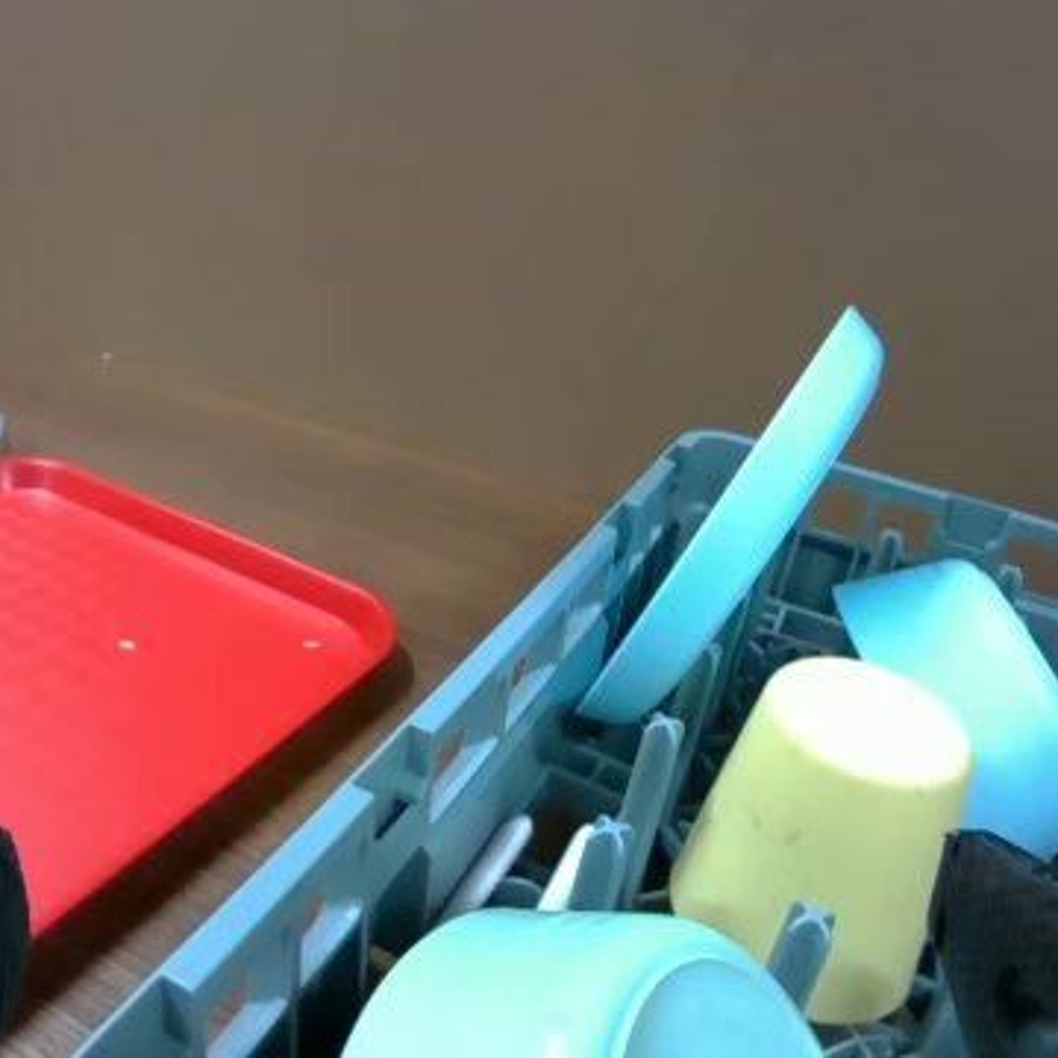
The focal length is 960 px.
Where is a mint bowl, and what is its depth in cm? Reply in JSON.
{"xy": [577, 985], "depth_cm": 16.2}
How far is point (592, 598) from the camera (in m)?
0.381
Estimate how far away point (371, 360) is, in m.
0.704
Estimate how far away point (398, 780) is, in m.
0.257
